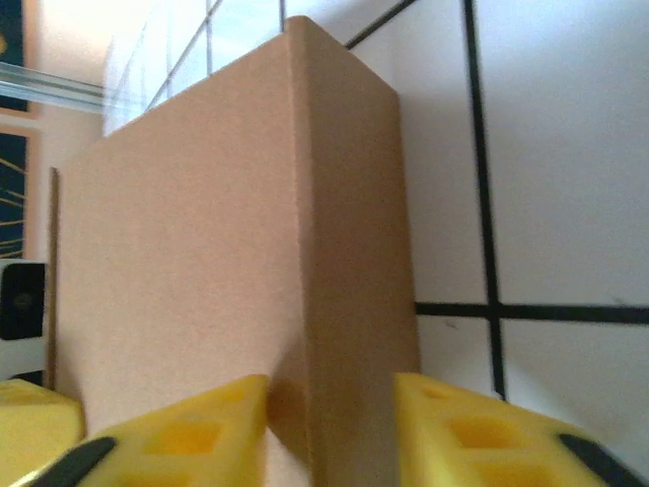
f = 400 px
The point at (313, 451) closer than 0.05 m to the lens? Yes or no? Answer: no
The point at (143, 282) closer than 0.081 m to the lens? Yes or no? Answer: no
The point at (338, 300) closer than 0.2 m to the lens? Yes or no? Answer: yes
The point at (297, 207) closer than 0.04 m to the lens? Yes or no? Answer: no
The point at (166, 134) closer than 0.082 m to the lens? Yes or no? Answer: no
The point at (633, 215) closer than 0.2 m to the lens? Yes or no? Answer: yes
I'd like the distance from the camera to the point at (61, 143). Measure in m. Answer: 0.739
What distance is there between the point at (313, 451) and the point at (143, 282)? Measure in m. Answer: 0.081
